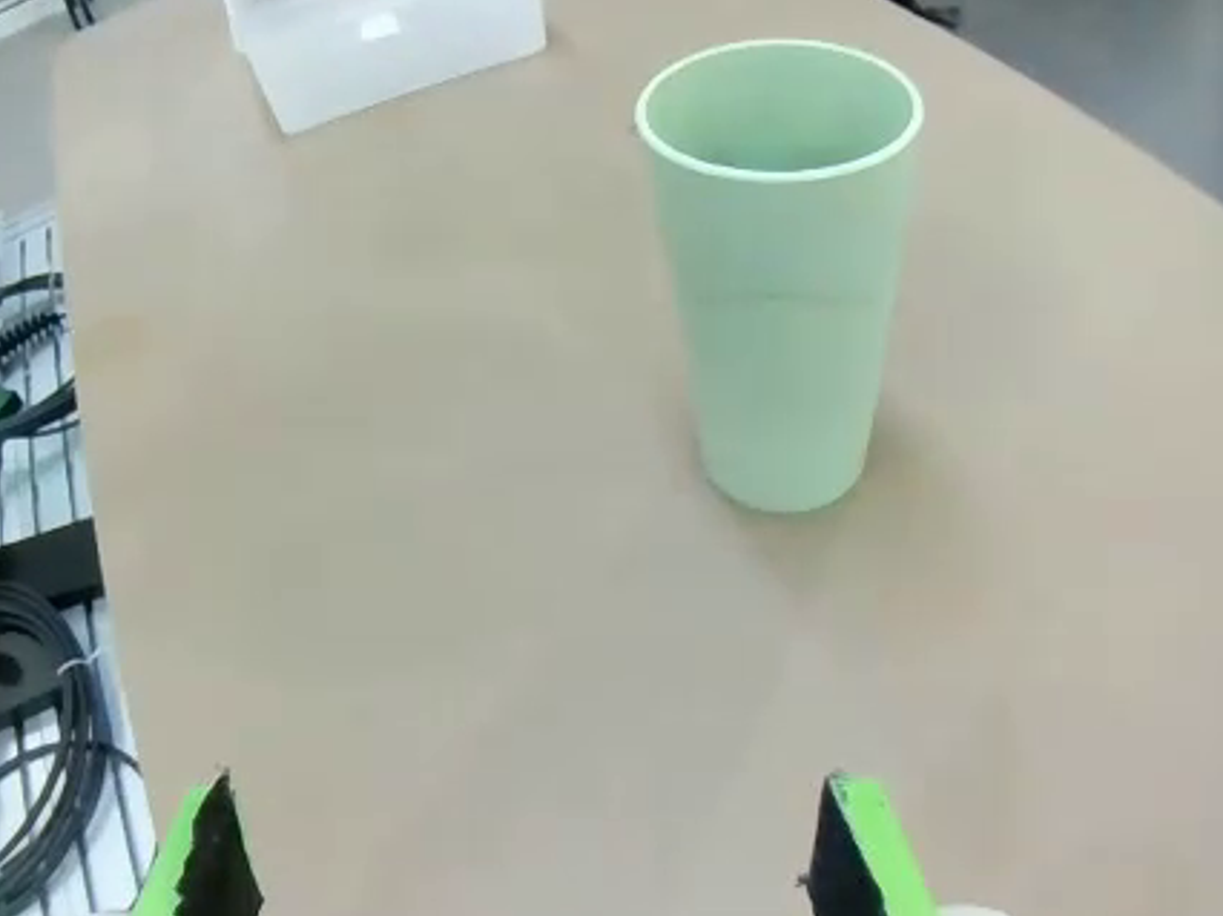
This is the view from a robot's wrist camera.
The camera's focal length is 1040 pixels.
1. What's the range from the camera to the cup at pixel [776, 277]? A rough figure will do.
Roughly 30 centimetres.
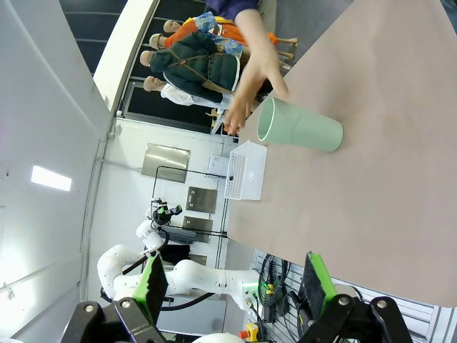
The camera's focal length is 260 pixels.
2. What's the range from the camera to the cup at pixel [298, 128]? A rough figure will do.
Roughly 45 centimetres.
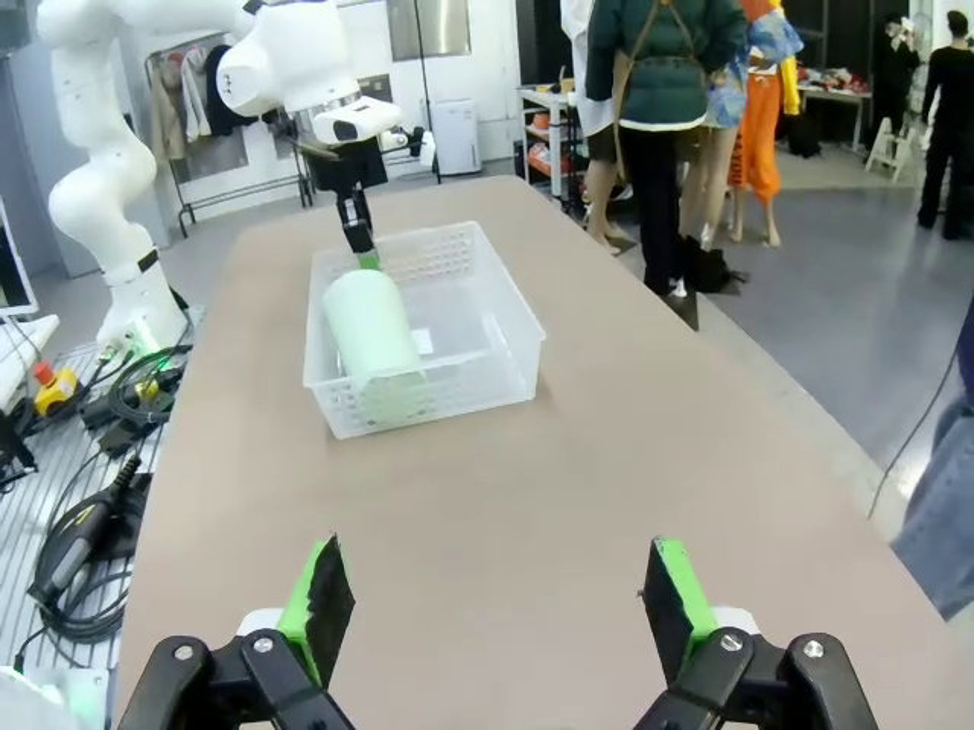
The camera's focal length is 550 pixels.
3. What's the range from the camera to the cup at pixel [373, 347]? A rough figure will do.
Roughly 50 centimetres.
